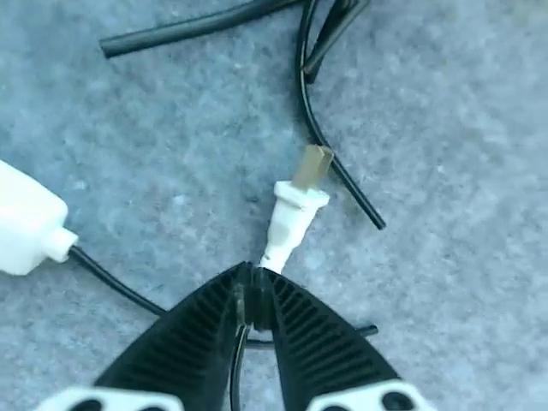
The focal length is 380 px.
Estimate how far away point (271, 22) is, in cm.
13.1
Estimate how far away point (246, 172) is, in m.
0.143
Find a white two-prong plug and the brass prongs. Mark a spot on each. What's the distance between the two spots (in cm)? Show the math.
White two-prong plug: pixel (291, 215), depth ~ 13.6 cm
Brass prongs: pixel (312, 165), depth ~ 12.9 cm
Gap across the image ~ 1.8 cm
Depth gap = 13.6 - 12.9 = 0.7 cm
Total distance = sqrt(gap across the image**2 + depth gap**2) = sqrt(1.8**2 + 0.7**2) = 1.9 cm
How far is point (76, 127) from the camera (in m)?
0.137
